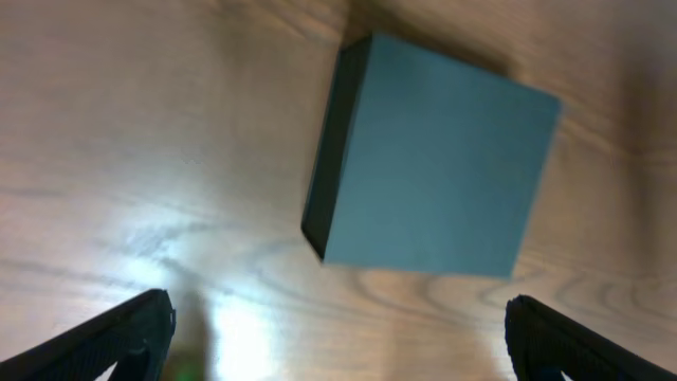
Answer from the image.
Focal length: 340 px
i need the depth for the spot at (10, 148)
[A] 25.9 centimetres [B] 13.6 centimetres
[A] 25.9 centimetres

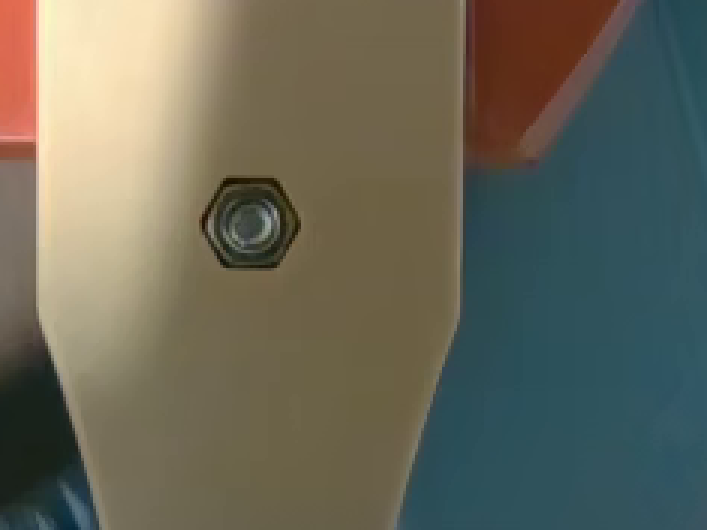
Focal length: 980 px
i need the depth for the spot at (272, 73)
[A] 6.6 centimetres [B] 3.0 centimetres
[A] 6.6 centimetres

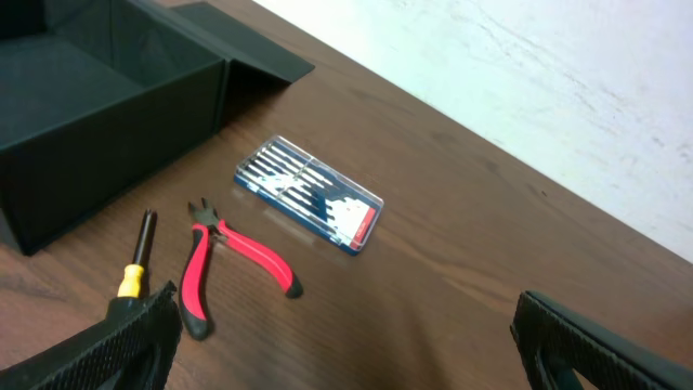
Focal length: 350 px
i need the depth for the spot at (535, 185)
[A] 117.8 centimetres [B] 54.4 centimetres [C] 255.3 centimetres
[B] 54.4 centimetres

